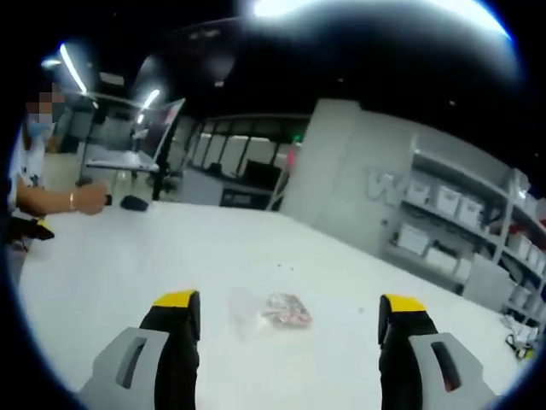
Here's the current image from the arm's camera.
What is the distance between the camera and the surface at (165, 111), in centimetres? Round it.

I'd estimate 52 centimetres.

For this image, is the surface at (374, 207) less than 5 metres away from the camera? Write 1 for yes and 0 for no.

1

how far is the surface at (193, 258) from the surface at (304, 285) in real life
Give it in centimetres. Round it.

About 26 centimetres.

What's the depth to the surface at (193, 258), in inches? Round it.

13 inches from the camera.

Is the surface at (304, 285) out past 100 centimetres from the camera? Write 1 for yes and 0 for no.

0

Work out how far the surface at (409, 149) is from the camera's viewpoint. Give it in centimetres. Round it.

About 225 centimetres.

